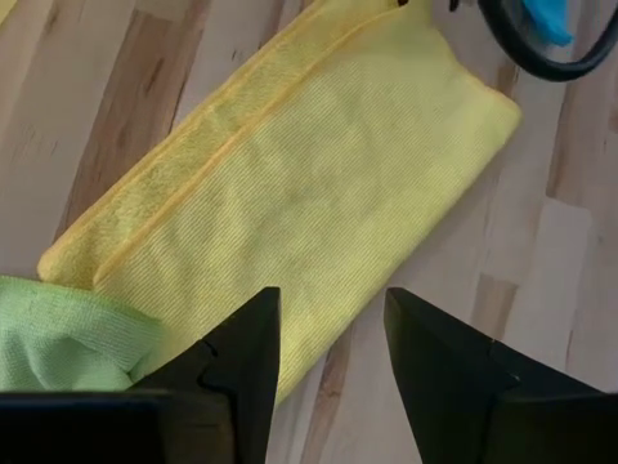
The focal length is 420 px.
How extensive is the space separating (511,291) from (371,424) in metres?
0.135

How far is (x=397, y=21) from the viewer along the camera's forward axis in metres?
0.290

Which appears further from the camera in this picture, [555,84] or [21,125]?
[555,84]

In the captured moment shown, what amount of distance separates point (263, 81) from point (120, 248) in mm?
136

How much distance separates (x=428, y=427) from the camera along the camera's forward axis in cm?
8.1

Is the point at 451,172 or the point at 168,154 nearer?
the point at 168,154

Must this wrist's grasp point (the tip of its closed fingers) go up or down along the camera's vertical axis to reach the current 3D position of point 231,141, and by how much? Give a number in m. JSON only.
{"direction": "up", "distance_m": 0.077}

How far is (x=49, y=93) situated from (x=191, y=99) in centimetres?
8.1

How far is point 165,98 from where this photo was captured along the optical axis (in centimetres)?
25.5

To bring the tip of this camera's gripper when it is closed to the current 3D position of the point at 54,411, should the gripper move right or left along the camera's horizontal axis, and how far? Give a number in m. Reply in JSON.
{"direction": "left", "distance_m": 0.029}

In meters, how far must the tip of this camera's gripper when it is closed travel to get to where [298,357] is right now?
0.161

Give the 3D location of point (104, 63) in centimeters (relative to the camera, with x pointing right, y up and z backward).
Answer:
(-12.3, 10.2, -24.9)

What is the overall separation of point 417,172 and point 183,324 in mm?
180

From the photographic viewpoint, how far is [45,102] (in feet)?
0.788

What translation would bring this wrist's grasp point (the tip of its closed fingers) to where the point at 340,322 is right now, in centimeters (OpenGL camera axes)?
(1.2, -3.8, -15.8)

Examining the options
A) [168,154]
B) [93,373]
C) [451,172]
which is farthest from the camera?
[451,172]

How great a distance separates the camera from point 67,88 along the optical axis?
0.799 feet

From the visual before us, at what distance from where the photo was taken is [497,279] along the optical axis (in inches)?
11.62

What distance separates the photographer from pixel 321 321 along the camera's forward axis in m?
0.265

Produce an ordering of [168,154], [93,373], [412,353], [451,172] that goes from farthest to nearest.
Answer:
[451,172], [168,154], [93,373], [412,353]

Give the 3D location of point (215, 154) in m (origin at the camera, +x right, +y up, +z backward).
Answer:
(-0.058, 0.048, -0.259)

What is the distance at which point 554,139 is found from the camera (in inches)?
12.36

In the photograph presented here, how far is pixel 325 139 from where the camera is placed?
0.275 m

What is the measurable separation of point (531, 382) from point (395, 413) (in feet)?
0.768

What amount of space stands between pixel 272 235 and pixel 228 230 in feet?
0.090

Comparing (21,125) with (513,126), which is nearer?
(21,125)

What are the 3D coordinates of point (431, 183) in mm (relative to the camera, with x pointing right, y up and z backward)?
(83, 33, -284)
